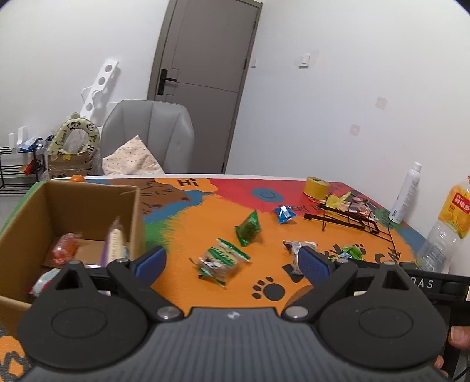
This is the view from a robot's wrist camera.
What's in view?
A cardboard box, small packs, bottles, a yellow roll, a table, a chair and a door.
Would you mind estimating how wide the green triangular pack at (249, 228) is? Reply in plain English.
It's about 36 mm across.
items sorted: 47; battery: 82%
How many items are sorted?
47 items
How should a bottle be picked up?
Grip its sides, keep it upright
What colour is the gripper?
Black
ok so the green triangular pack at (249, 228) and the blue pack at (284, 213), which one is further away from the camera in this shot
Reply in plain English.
It's the blue pack.
